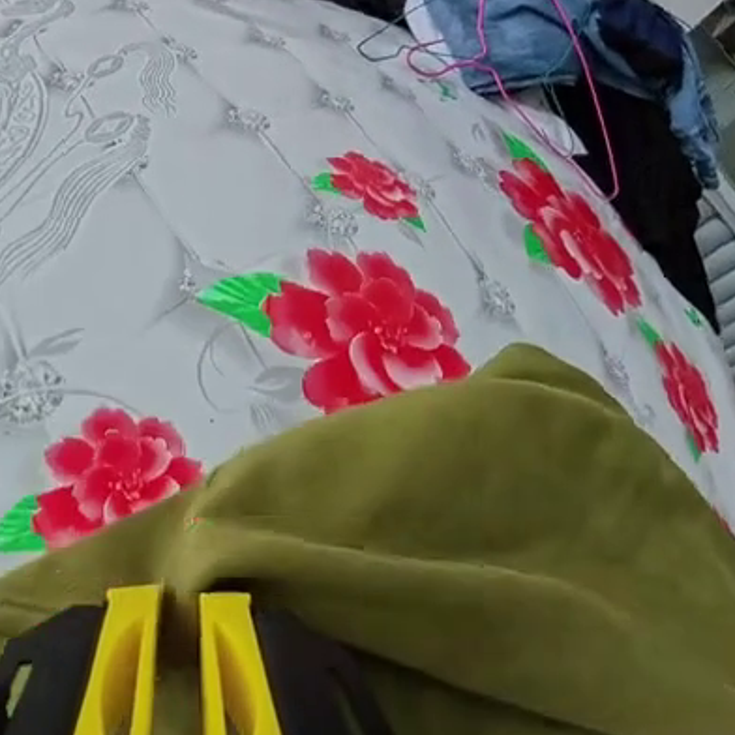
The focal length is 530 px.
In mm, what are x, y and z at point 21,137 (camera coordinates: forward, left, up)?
(306, 207, 177)

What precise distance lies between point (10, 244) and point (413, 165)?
33.1 centimetres

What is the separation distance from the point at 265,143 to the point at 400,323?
16.8 centimetres

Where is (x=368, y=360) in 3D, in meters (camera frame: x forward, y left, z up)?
(0.320, -0.001, 0.004)

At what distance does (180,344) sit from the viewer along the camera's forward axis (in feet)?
0.868

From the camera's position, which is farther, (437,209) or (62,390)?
(437,209)

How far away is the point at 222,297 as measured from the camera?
0.296 meters

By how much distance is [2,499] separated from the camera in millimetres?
180

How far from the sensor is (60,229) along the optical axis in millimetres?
277

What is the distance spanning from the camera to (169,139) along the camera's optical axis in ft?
1.155

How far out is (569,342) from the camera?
450 mm

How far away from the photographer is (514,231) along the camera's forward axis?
1.644 feet

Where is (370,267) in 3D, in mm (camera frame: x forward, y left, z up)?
(365, -4, 66)

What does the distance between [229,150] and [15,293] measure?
0.613 ft

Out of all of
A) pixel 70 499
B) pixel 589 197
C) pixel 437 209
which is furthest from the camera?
pixel 589 197

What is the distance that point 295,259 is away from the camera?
1.102ft

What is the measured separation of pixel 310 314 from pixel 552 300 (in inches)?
9.63

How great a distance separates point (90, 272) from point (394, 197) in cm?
24.3

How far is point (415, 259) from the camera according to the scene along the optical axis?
0.394 meters

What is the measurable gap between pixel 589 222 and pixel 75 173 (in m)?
0.540

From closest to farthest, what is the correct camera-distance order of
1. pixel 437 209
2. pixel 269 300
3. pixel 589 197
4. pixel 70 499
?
pixel 70 499 < pixel 269 300 < pixel 437 209 < pixel 589 197

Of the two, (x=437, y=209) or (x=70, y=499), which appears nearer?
(x=70, y=499)
